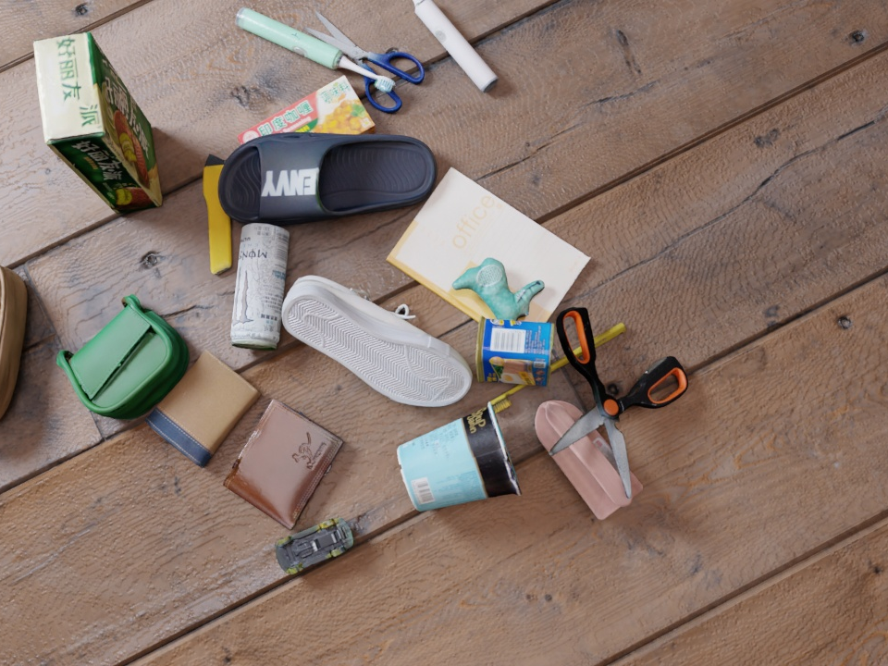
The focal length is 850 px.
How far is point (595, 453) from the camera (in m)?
0.94
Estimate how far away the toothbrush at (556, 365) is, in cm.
101.8
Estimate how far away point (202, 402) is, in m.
0.99
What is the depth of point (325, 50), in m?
1.05
